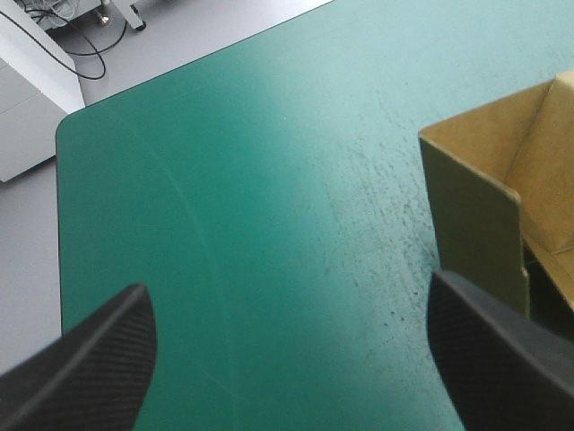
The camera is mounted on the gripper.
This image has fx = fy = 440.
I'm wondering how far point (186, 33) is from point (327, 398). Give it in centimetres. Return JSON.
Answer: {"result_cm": 183.1}
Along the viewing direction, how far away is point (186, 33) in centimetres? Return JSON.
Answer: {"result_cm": 195.3}
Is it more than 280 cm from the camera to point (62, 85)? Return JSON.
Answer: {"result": false}
